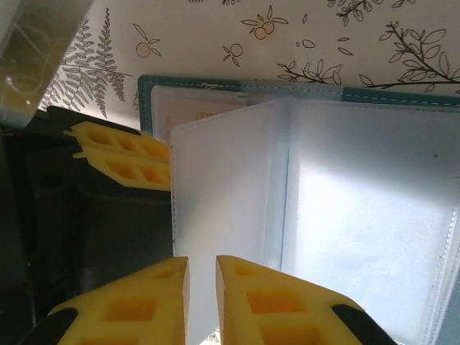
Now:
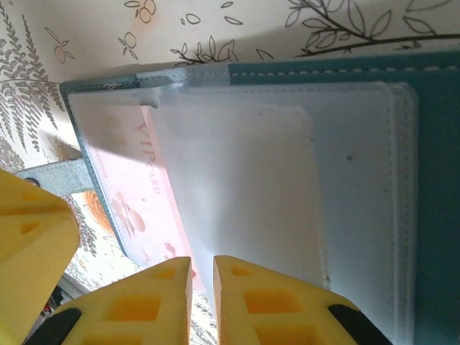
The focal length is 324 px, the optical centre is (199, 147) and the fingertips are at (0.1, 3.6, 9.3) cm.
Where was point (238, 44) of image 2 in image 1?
[344, 68]
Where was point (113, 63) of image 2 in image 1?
[208, 66]
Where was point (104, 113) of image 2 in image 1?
[196, 108]
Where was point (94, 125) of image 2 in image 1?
[178, 118]
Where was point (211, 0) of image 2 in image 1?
[329, 33]
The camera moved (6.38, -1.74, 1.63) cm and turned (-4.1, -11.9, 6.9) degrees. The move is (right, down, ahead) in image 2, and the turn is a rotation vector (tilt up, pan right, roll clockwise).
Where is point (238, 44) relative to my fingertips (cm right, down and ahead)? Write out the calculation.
Match in image 1: (344, 68)
Lens distortion: small
With the camera's turn undone = (344, 68) rotated by (4.1, 11.9, -6.9) degrees = (425, 7)
Parallax in x = 425 - 238 = 187 px
Pixels from centre = 425 - 199 = 226 px
Depth = (focal length · move right - pixels from centre · move ahead) / parallax = (324 · 6.38 - 226 · 1.63) / 187 = (2067.12 - 368.38) / 187 = 1698.74 / 187 = 9.1 cm
Right of the camera = (x - centre x) · depth / focal length = (238 - 199) · 9.1 / 324 = 1.1 cm
Down from the camera = (y - centre y) · depth / focal length = (44 - 147) · 9.1 / 324 = -2.9 cm
Offset = (right, down, depth) - fingertips = (1.1, -2.9, 9.1) - (0.1, 3.6, 9.3) = (1.0, -6.5, -0.2) cm
If I closed now, would that point be between the fingertips? no
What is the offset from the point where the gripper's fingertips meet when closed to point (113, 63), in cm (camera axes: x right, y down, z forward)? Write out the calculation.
Match in image 1: (208, 66)
Lens distortion: small
With the camera's turn undone = (208, 66) rotated by (4.1, 11.9, -6.9) degrees = (266, 34)
Parallax in x = 266 - 113 = 153 px
Pixels from centre = 266 - 199 = 67 px
Depth = (focal length · move right - pixels from centre · move ahead) / parallax = (324 · 6.38 - 67 · 1.63) / 153 = (2067.12 - 109.21) / 153 = 1957.91 / 153 = 12.8 cm
Right of the camera = (x - centre x) · depth / focal length = (113 - 199) · 12.8 / 324 = -3.4 cm
Down from the camera = (y - centre y) · depth / focal length = (63 - 147) · 12.8 / 324 = -3.3 cm
Offset = (right, down, depth) - fingertips = (-3.4, -3.3, 12.8) - (0.1, 3.6, 9.3) = (-3.5, -6.9, 3.5) cm
If I closed now, would that point be between the fingertips? no
